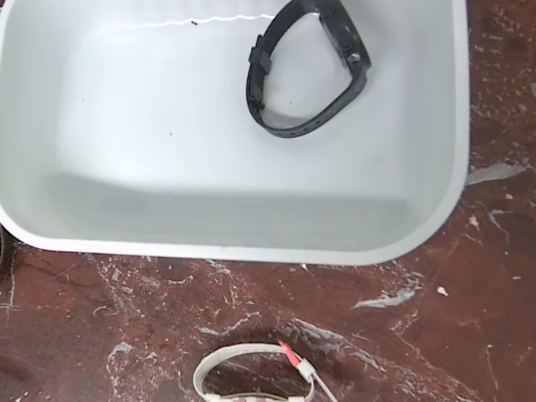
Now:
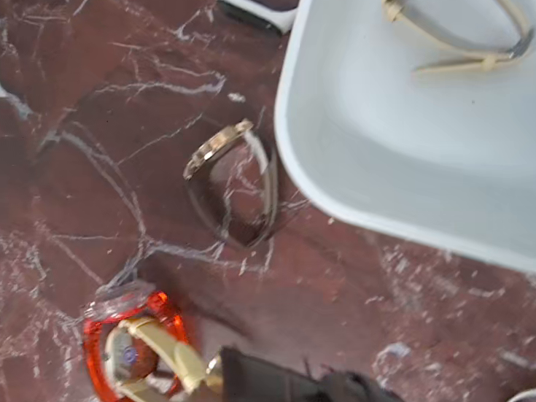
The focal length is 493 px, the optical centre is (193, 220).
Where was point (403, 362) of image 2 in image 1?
[129, 358]
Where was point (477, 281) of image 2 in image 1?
[172, 274]
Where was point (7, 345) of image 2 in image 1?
out of view
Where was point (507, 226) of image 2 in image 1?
[183, 222]
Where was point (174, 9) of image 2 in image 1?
out of view
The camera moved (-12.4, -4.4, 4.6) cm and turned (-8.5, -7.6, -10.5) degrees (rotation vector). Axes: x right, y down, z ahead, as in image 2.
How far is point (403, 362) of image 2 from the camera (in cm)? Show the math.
In image 1: (129, 358)
Lens distortion: small, but non-square pixels can throw off triangulation
Depth by eye ≈ 27.0 cm
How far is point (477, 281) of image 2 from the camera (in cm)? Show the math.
In image 1: (172, 274)
Lens distortion: small
With the camera's turn undone = (172, 274) rotated by (8.5, 7.6, 10.5) degrees = (234, 202)
Shift in x = 234 − 477 = -243 px
Pixels from centre = 234 − 193 = 41 px
Depth = (focal length × move right − pixels from centre × move ahead) / shift = (493 × (-12.4) − 41 × 4.6) / (-243) = (-6113.2 − 188.6) / (-243) = -6301.8 / (-243) = 25.9 cm
